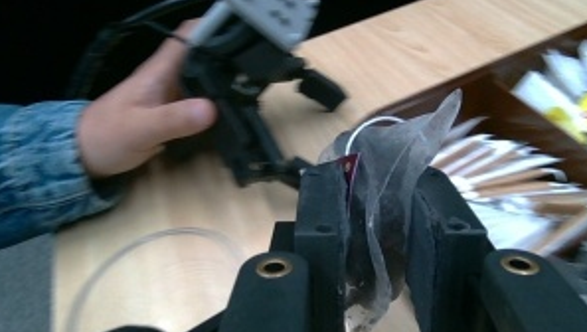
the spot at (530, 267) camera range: 2.6 inches
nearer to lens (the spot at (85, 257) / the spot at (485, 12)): The spot at (85, 257)
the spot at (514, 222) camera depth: 8.1 inches
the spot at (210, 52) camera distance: 10.5 inches
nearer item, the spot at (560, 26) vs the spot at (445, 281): The spot at (445, 281)
